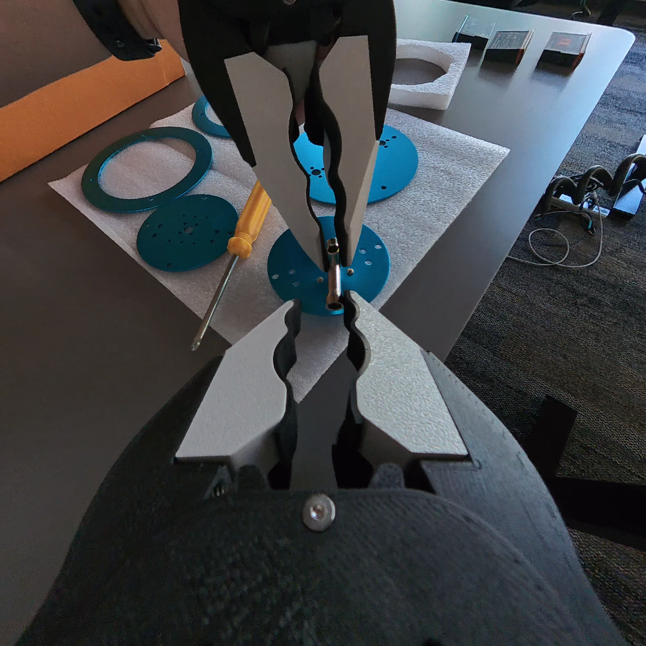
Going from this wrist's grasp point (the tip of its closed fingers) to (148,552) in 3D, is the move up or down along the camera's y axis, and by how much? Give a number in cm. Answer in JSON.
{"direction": "down", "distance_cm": 5.1}

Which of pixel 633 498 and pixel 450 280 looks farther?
pixel 633 498

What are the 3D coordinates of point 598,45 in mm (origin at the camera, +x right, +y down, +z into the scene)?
(322, -325, 317)

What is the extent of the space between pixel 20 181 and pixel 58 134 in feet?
0.20

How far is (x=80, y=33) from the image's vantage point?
0.15 meters

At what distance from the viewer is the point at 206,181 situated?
0.796 feet

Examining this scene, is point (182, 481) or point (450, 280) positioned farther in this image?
point (450, 280)

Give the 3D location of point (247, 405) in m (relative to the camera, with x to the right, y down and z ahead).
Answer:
(-0.021, 0.023, 0.076)

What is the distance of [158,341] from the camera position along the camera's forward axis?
0.579ft

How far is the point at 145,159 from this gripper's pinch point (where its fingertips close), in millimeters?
248

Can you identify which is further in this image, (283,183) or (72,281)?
(72,281)

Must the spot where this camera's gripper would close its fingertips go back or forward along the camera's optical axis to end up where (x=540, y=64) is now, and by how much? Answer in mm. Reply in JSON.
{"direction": "forward", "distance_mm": 150}

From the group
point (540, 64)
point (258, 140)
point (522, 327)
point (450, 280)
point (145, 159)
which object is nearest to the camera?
point (258, 140)

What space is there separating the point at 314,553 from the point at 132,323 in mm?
193

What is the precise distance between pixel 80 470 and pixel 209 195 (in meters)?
0.21

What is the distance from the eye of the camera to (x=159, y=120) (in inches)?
11.45

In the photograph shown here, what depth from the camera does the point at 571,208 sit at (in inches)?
41.87

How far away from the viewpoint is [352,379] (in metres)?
0.16

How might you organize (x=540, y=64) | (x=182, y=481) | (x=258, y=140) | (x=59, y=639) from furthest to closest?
(x=540, y=64), (x=258, y=140), (x=182, y=481), (x=59, y=639)

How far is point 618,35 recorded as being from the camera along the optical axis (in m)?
0.32

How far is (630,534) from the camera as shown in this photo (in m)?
0.40

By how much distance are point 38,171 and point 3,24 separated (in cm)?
18.5

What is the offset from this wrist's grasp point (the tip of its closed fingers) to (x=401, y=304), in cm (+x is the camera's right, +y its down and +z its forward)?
(5.3, 0.1, 2.5)

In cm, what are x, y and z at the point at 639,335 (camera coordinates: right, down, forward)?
(101.2, 4.1, 86.7)

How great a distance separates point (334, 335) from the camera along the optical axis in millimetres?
169

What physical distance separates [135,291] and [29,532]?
0.14 m

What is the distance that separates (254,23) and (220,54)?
1.9 cm
